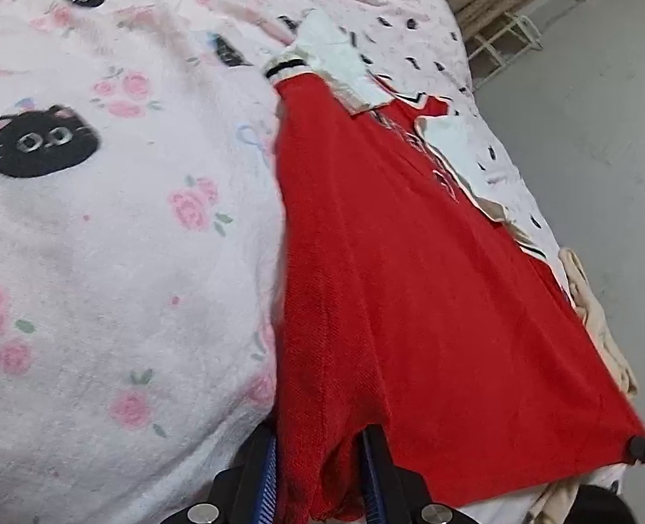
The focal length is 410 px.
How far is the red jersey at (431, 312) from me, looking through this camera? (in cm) approx. 18.3 centimeters
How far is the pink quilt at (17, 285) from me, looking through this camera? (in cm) approx. 7.0 centimeters
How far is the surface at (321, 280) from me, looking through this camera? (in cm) approx. 12.2 centimeters
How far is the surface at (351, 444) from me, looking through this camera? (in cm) approx. 11.3 centimeters
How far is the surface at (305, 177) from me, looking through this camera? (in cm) approx. 15.0 centimeters
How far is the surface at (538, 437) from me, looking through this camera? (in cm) approx. 22.2 centimeters
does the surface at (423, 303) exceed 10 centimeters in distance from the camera yes
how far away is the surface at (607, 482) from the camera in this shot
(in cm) approx. 37.2 centimeters
